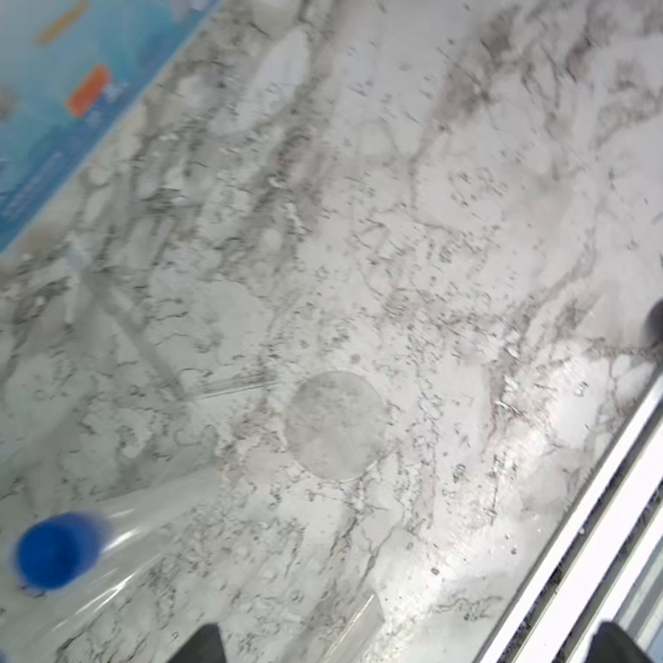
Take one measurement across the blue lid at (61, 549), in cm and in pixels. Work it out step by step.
Real size ≈ 1.5 cm
Opposite edges: (44, 520), (78, 576)
Size in pixels = √((78 - 44)² + (576 - 520)²) = 66 px
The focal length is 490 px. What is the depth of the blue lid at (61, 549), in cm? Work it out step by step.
Depth = focal length × real size / size in pixels = 490 × 1.5 / 66 = 11.1 cm
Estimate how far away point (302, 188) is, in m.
0.296
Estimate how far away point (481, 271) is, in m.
0.312
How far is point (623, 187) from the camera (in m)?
0.333
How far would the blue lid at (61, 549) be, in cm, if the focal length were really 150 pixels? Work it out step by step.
Depth = focal length × real size / size in pixels = 150 × 1.5 / 66 = 3.4 cm
